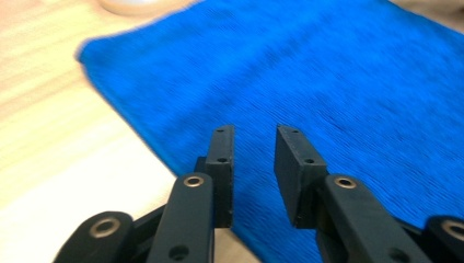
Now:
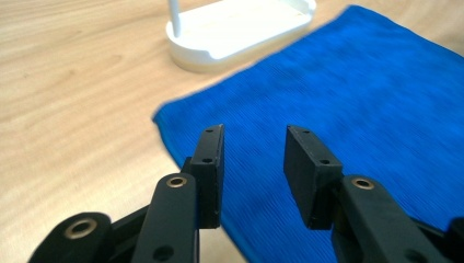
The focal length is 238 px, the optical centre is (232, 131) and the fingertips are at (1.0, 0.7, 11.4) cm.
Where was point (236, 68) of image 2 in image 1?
[170, 10]
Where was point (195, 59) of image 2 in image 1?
[122, 1]
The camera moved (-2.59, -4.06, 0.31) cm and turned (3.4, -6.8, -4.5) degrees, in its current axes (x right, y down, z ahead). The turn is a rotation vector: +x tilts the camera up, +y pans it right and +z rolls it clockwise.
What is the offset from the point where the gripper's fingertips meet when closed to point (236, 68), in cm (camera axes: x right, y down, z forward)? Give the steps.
In image 1: (170, 10)
Lens distortion: small
Without the rotation = (170, 10) rotated by (-3.4, 6.8, 4.5) degrees = (209, 26)
Shift in y = 26 - 68 = -42 px
Pixels from centre = 26 - 131 = -105 px
Depth = (focal length * move down - pixels from centre * move ahead) / shift = (238 * (-4.06) - (-105) * 0.31) / (-42) = (-966.28 - (-32.55)) / (-42) = -933.73 / (-42) = 22.2 cm
Right of the camera = (x - centre x) * depth / focal length = (236 - 232) * 22.2 / 238 = 0.4 cm
Down from the camera = (y - centre y) * depth / focal length = (68 - 131) * 22.2 / 238 = -5.9 cm
Offset = (right, down, depth) - fingertips = (0.4, -5.9, 22.2) - (1.0, 0.7, 11.4) = (-0.6, -6.6, 10.8) cm
Between the fingers? no
